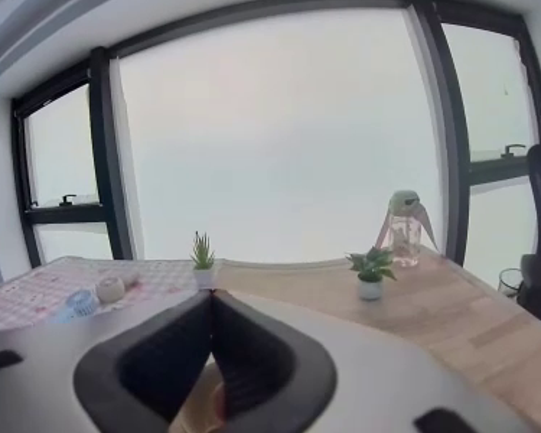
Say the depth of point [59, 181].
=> 95.5 centimeters
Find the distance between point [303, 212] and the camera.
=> 98.3 centimeters
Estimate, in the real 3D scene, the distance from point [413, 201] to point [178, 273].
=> 65.8 centimeters
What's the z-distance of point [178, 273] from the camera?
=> 60.9 centimeters
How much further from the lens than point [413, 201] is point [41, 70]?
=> 11.6 centimeters
